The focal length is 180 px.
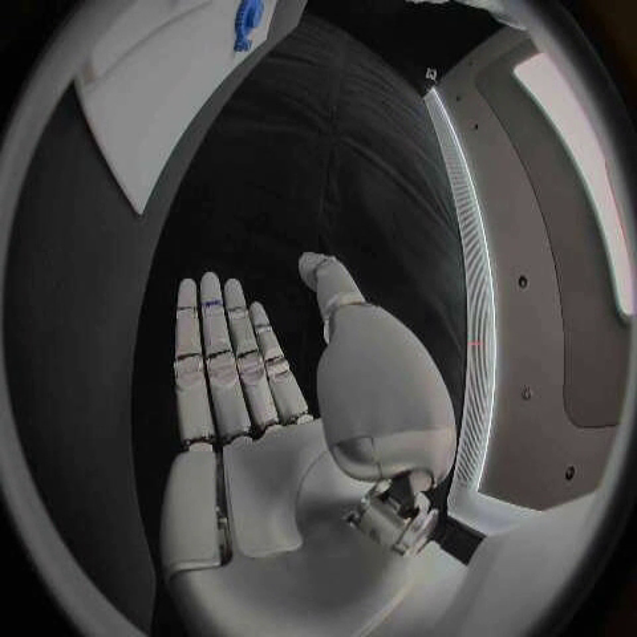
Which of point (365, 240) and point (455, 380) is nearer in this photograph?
point (365, 240)

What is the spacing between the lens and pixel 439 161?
1.259m

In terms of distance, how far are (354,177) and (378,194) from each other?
0.505ft

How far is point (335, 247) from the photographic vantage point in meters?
0.696

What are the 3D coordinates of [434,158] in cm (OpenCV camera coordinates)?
(113.6, -119.8, 121.1)

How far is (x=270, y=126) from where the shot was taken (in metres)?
0.628

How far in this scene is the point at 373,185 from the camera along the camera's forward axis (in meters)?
0.827

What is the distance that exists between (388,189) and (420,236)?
0.990ft

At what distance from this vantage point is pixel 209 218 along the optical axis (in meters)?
0.519

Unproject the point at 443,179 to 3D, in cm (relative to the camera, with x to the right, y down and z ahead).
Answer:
(121.5, -103.0, 123.0)

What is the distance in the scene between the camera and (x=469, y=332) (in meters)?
1.046

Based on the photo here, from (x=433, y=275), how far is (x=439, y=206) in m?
0.586

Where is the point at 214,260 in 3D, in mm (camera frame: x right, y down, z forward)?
(-326, -146, 519)

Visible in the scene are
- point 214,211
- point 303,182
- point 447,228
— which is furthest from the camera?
point 447,228

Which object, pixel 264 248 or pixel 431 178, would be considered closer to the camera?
pixel 264 248

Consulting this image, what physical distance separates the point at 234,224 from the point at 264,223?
0.358 ft

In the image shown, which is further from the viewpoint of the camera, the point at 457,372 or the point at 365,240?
the point at 457,372

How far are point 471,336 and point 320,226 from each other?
1263 mm

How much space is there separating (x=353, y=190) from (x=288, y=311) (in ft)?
1.879

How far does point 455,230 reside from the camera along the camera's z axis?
118.7 cm

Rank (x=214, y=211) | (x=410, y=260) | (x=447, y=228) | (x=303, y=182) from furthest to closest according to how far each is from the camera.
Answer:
(x=447, y=228)
(x=410, y=260)
(x=303, y=182)
(x=214, y=211)

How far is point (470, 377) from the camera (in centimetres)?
96.5

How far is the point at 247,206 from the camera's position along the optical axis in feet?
1.888
